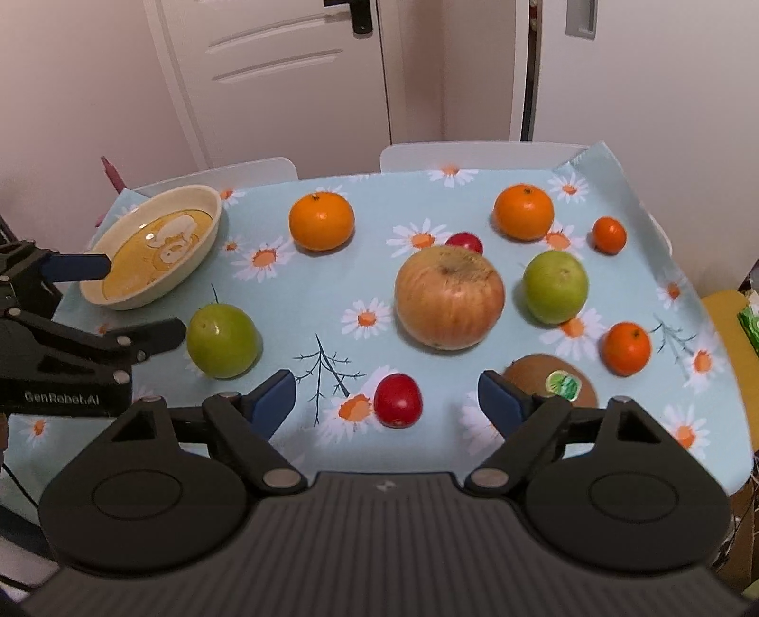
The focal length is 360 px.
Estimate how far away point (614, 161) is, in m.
0.313
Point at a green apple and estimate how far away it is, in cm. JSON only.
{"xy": [554, 281], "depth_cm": 22.4}
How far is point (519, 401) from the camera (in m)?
0.104
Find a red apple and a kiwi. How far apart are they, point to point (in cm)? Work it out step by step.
Red apple: pixel (396, 397), depth ≈ 20.3 cm
Kiwi: pixel (531, 371), depth ≈ 19.5 cm
Difference in the image plane ≈ 8.1 cm
Depth difference = 20.3 − 19.5 = 0.8 cm
Straight-line distance = √(difference in the image plane² + depth difference²) = √(8.1² + 0.8²) = 8.1 cm
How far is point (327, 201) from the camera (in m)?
0.305
